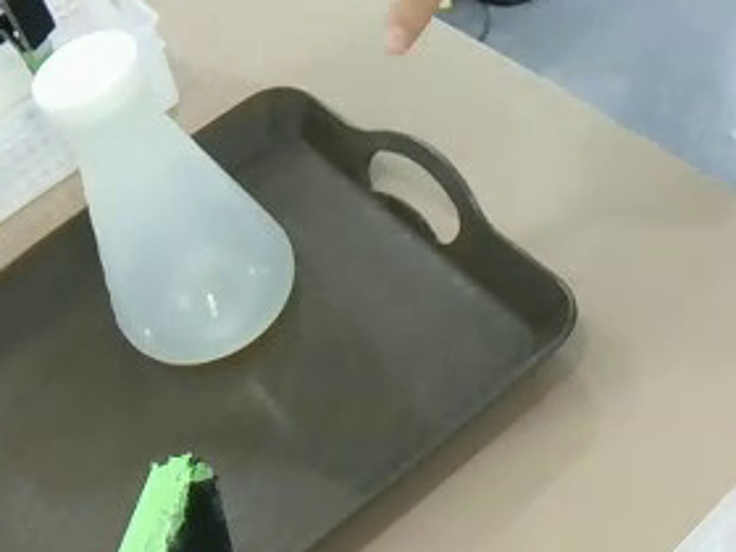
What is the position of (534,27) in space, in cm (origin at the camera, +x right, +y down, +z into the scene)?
(36.5, -55.2, 205.1)

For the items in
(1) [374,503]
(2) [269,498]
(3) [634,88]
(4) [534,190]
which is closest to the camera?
(1) [374,503]

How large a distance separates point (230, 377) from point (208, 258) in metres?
0.07

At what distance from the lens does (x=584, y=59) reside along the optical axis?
194.8 centimetres

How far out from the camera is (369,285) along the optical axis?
1.708 ft

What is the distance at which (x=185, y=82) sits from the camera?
2.265 ft

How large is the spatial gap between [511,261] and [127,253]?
0.19m

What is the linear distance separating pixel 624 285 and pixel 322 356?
0.16 metres

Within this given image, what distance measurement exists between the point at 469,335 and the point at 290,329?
0.10 metres

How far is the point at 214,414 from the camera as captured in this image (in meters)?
0.49

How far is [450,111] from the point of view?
0.59 m

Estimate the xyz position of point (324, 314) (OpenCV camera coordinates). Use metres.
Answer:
(-0.024, 0.020, 0.514)

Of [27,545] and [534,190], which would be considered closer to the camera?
[27,545]

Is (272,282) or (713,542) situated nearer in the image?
(713,542)

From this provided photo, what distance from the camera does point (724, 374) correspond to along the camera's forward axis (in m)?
0.43

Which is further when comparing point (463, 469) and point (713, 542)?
point (463, 469)

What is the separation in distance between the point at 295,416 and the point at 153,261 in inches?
4.10

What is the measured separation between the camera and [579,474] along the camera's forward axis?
0.42 meters

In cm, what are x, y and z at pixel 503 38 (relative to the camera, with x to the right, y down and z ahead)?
(29.4, -52.6, 205.3)

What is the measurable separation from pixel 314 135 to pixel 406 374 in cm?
19.2

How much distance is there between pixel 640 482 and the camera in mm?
408

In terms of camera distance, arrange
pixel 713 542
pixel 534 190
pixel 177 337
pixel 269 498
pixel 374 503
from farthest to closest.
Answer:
pixel 534 190 → pixel 177 337 → pixel 269 498 → pixel 374 503 → pixel 713 542

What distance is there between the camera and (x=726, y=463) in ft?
1.32
